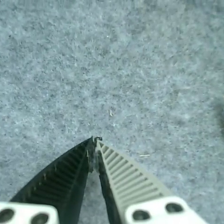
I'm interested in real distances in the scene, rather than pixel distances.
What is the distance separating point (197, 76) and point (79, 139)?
0.079m

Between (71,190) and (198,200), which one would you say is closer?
(71,190)

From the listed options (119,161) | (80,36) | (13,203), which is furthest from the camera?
(80,36)

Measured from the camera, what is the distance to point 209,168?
0.440 ft

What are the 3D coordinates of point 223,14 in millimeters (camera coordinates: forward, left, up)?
(118, -61, 54)

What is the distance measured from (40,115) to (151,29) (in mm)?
83

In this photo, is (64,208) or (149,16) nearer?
(64,208)

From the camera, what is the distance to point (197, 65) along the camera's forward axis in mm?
123

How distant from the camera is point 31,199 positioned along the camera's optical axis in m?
0.079

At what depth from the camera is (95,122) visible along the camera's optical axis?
128 mm

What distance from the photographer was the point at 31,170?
0.136m

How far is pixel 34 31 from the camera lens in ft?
0.405

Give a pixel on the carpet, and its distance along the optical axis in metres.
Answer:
(95, 56), 0.124 metres

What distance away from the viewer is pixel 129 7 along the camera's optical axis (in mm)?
119

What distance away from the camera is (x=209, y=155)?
0.435 feet

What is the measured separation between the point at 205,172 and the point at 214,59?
0.227ft

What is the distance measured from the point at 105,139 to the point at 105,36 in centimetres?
6.1

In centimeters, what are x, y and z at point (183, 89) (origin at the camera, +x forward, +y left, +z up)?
(12.5, -4.2, 1.3)
